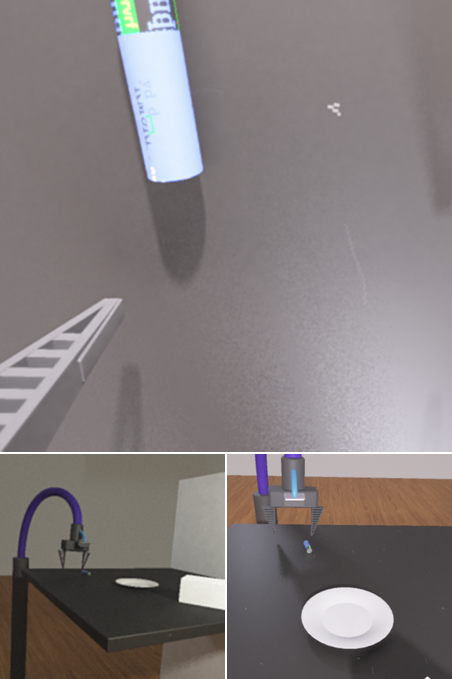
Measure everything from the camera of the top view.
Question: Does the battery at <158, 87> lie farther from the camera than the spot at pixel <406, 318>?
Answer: No

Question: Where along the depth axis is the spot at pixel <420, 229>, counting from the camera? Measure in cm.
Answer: 13.5 centimeters or so.

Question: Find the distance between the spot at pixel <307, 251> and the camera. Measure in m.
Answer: It's about 0.141 meters away.

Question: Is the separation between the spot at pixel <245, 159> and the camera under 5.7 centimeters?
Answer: No

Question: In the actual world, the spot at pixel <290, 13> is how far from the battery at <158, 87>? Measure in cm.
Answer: Somewhere around 3.8 centimeters.

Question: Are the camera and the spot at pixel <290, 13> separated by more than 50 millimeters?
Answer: Yes

